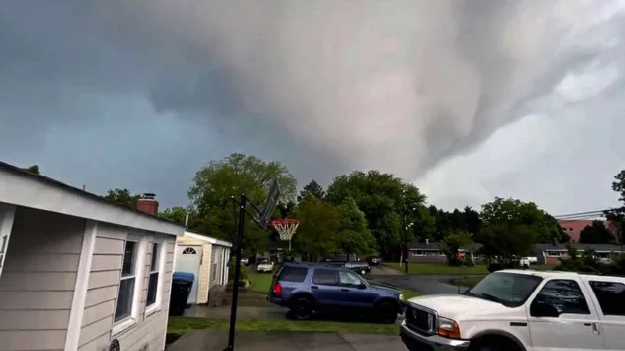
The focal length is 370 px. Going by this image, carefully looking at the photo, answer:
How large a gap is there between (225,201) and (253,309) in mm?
43396

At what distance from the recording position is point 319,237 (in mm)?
43594

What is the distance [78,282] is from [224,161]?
203 ft

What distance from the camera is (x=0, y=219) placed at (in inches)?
100

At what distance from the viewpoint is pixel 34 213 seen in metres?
3.68

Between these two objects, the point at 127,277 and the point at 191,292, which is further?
the point at 191,292

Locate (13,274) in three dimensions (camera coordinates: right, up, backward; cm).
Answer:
(-298, -98, -367)

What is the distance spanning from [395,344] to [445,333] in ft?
10.8

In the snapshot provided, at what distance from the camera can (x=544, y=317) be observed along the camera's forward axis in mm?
5793

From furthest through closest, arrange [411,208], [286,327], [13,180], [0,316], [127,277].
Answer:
[411,208] → [286,327] → [127,277] → [0,316] → [13,180]

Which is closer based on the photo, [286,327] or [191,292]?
[286,327]

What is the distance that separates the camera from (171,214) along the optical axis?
6831cm

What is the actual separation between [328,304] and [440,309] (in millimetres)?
7215

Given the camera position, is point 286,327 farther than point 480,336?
Yes

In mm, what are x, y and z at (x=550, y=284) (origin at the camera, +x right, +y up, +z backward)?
(3987, -1823, -6168)

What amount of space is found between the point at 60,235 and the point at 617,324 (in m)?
8.03

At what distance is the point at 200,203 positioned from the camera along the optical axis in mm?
61250

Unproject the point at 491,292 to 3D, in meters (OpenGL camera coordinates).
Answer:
(3.22, -2.12, -6.61)

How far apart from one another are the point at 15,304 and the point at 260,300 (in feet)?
45.9

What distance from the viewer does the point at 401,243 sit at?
2820 inches

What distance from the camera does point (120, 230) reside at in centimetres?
490

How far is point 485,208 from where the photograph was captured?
78875mm

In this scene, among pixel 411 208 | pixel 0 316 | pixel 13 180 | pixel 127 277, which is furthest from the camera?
pixel 411 208
